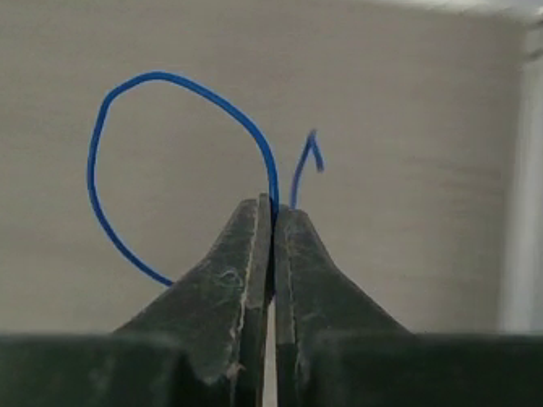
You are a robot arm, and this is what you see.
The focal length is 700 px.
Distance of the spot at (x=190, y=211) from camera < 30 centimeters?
Nope.
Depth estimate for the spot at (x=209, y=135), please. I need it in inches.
22.3 inches.
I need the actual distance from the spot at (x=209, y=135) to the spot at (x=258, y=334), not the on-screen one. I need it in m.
0.486 meters.
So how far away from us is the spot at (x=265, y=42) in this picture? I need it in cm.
58.8 centimeters.
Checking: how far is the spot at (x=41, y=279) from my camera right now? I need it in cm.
54.3 centimeters.
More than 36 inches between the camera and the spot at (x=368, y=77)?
Nope.
